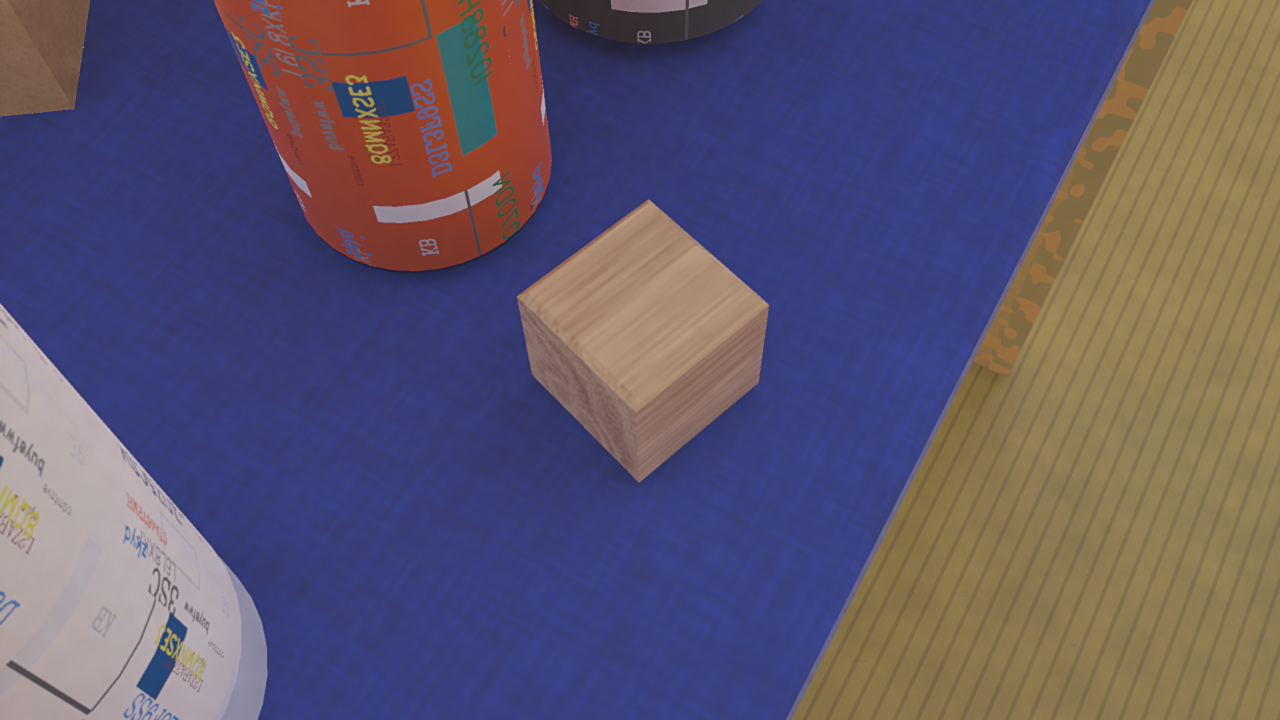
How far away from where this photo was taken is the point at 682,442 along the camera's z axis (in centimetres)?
22.8

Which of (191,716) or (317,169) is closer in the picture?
(191,716)

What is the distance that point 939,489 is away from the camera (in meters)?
1.124

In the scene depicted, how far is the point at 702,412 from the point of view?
0.737 ft

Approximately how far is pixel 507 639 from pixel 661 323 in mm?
60

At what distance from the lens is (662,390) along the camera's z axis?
204 millimetres

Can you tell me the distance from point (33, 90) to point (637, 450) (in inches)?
6.29

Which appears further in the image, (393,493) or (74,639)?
(393,493)

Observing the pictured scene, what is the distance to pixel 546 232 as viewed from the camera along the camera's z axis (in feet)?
0.839

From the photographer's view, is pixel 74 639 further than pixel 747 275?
No

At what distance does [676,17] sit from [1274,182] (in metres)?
1.216

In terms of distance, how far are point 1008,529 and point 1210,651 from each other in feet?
0.621

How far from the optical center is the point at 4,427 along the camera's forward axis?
127 mm

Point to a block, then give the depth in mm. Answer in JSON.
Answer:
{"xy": [644, 337], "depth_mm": 207}

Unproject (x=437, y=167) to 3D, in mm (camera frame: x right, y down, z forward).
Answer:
(-36, -34, 220)

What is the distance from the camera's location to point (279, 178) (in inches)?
10.39

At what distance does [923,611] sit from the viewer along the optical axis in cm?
106.8

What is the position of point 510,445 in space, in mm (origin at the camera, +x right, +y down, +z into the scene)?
(-24, 16, 232)
